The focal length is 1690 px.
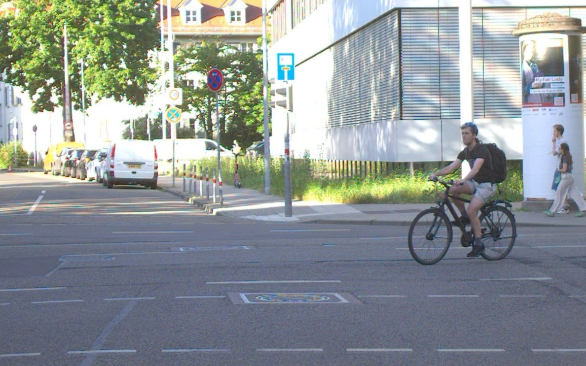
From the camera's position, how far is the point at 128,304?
16.3 meters

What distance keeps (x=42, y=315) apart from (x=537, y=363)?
5295mm

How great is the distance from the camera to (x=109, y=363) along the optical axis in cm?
1216

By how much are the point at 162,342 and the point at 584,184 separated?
22.3 metres

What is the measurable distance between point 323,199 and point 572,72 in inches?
372

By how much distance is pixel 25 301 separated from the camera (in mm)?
17091

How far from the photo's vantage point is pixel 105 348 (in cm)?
1309

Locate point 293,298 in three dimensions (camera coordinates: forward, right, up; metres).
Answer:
(16.79, 0.01, -1.14)

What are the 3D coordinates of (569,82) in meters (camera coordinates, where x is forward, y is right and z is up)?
(35.91, 5.90, 2.14)

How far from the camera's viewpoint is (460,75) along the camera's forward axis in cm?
4705

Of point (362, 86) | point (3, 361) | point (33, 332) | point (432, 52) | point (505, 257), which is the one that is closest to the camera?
point (3, 361)

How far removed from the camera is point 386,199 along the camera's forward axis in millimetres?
40909

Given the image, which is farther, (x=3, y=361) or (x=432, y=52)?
(x=432, y=52)

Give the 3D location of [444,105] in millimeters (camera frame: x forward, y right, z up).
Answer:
(47015, 4231, 2153)

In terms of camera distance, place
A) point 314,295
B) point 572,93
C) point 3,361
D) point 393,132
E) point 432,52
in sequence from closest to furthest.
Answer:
point 3,361, point 314,295, point 572,93, point 432,52, point 393,132

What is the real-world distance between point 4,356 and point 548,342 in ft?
14.0

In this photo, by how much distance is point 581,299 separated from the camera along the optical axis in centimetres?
1684

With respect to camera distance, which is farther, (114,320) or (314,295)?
(314,295)

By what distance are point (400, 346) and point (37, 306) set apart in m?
4.67

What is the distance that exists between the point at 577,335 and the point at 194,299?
14.5ft

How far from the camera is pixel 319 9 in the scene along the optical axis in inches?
3019

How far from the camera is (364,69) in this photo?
192ft

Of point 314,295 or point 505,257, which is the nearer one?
point 314,295
